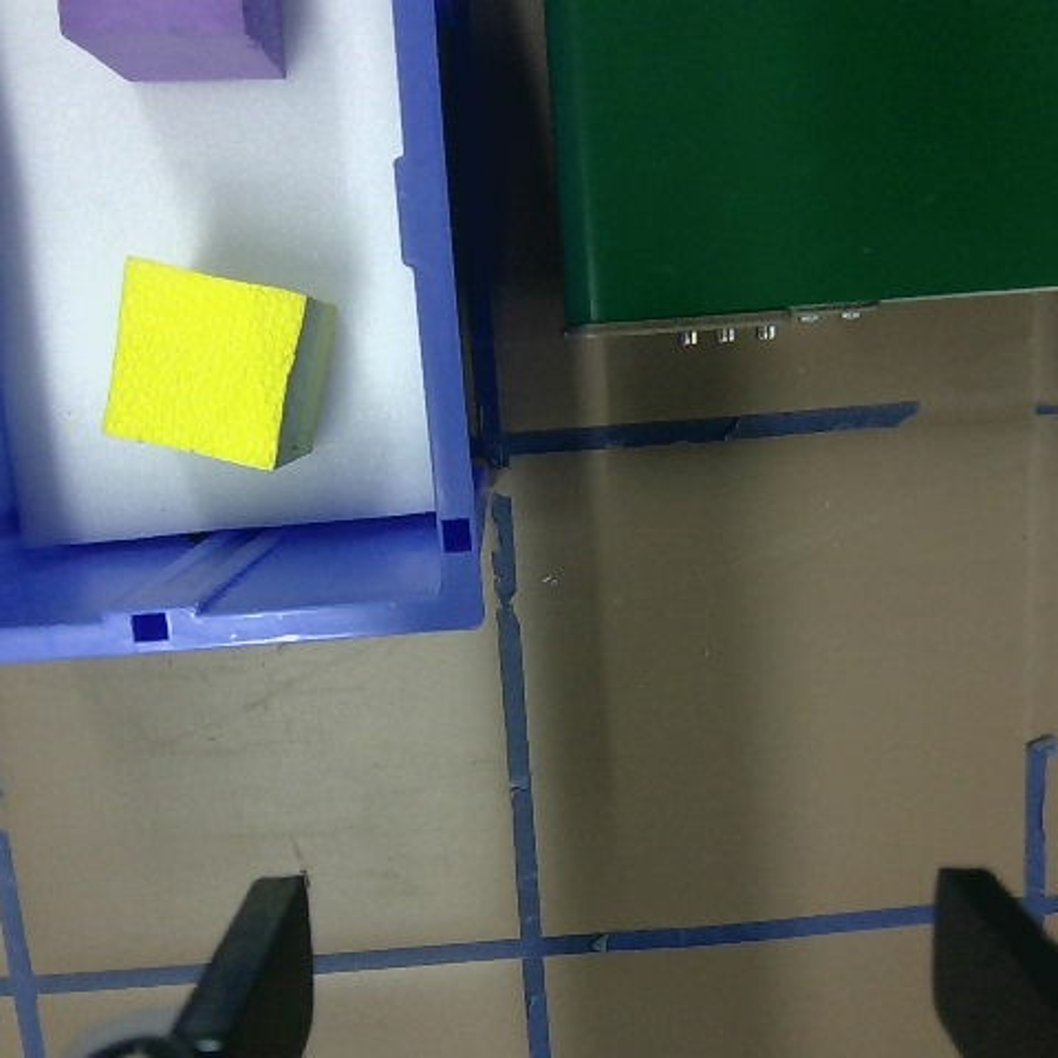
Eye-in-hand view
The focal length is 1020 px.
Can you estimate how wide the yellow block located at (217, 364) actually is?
6 centimeters.
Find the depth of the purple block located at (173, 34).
33 centimeters.
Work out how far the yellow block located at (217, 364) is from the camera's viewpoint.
34 centimeters.
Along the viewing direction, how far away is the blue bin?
31 centimeters.
